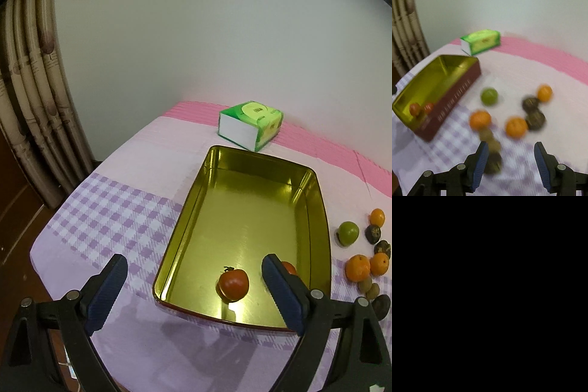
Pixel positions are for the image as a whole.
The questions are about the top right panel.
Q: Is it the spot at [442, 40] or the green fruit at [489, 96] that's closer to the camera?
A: The green fruit at [489, 96].
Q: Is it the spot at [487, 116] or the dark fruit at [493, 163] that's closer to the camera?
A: The dark fruit at [493, 163].
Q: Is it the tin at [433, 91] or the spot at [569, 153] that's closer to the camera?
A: The spot at [569, 153].
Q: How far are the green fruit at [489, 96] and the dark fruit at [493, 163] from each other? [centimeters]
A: 13.1 centimeters.
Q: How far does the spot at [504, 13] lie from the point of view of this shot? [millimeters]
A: 429 millimeters.
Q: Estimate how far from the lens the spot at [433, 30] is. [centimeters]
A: 81.8 centimeters.
